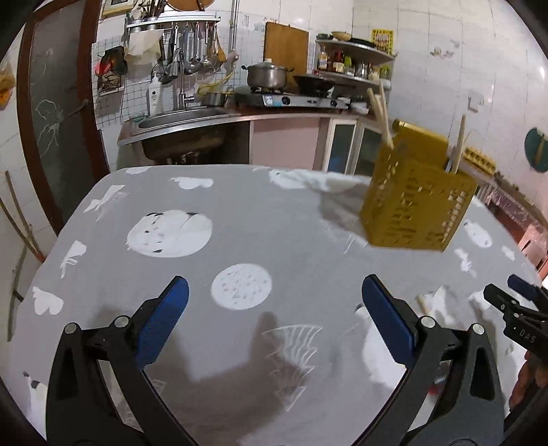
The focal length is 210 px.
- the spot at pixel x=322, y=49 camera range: 56.6 inches
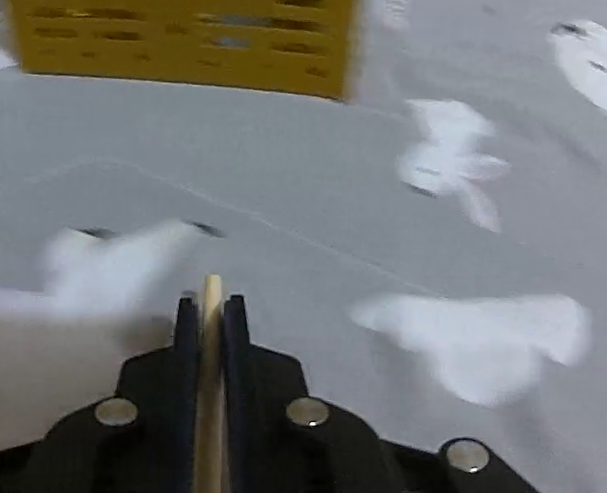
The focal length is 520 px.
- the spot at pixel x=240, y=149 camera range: 7.4 inches
